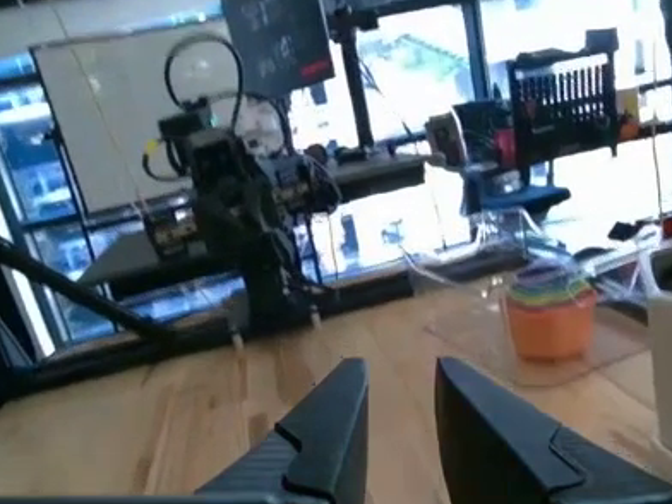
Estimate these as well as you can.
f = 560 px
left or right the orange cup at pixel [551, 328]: Right.
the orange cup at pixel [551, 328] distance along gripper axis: 0.371 metres.
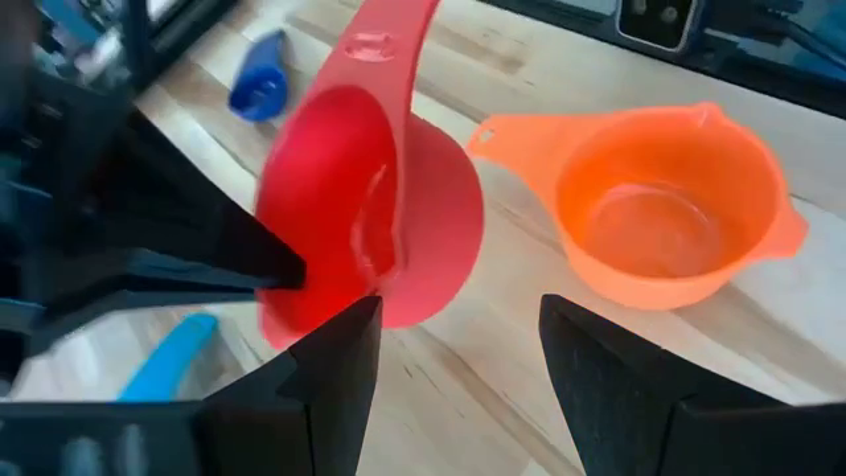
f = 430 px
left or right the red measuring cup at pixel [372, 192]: Left.
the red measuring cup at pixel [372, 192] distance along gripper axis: 0.063 metres.
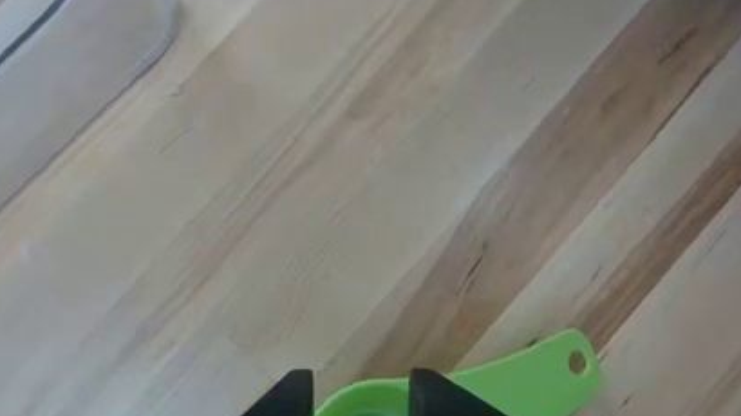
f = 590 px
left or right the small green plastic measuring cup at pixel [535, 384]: Right.
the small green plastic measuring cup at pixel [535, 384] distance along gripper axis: 0.113 metres.
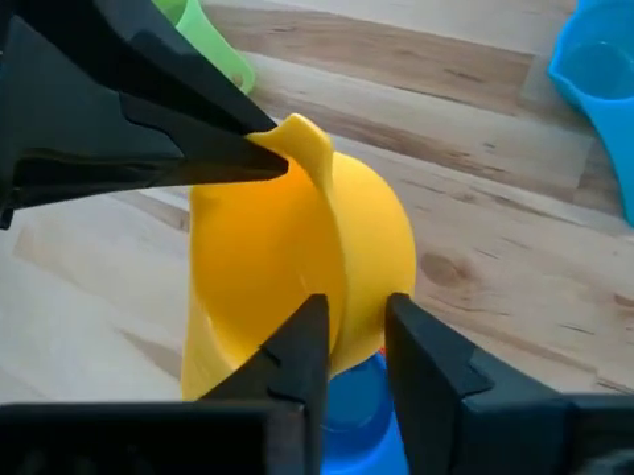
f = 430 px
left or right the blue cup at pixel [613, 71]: Right.
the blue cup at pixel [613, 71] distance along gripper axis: 0.178 metres.
